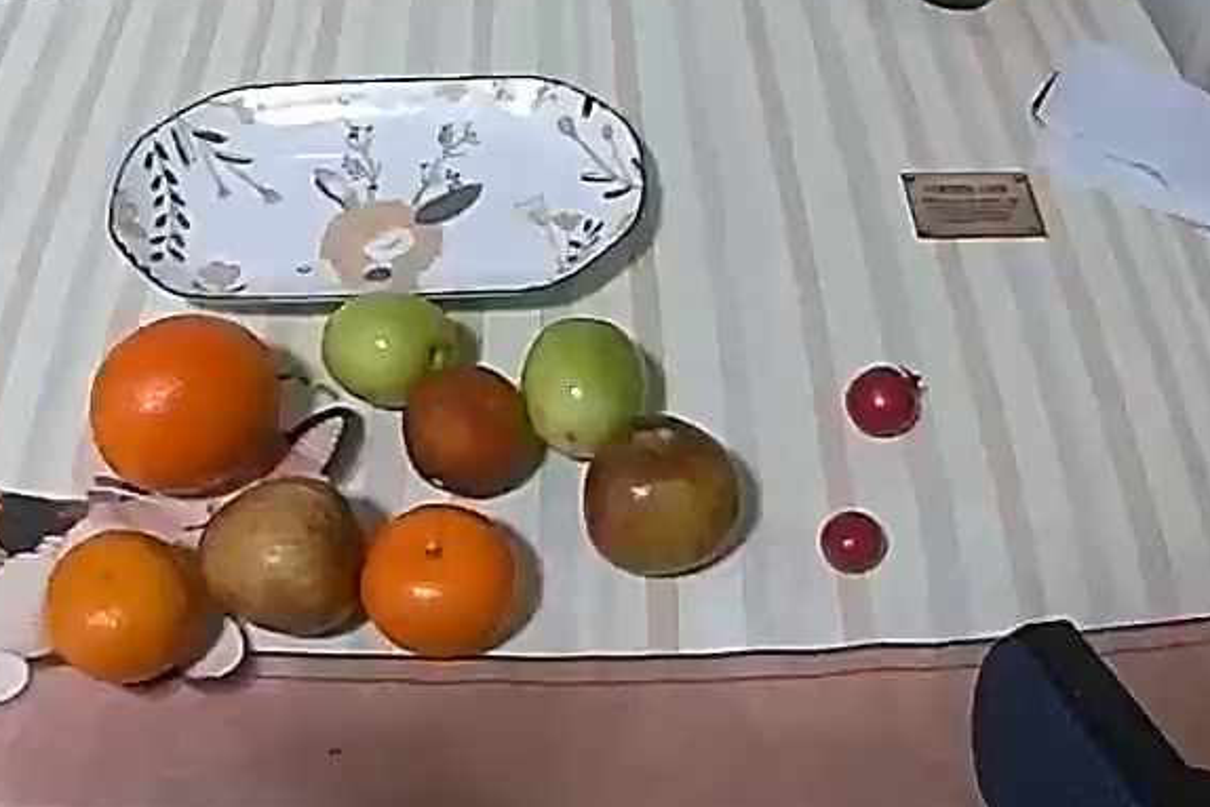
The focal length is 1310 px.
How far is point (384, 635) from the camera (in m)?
0.52
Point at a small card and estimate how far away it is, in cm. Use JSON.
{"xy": [972, 205], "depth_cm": 67.0}
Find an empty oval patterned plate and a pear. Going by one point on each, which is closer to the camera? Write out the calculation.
Empty oval patterned plate: at (380, 186), depth ≈ 70.4 cm
Pear: at (283, 553), depth ≈ 50.5 cm
Depths: 50.5 < 70.4
Closer to the camera: pear
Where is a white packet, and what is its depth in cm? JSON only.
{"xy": [1162, 135], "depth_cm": 66.7}
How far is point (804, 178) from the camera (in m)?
0.69
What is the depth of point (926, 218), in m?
0.67
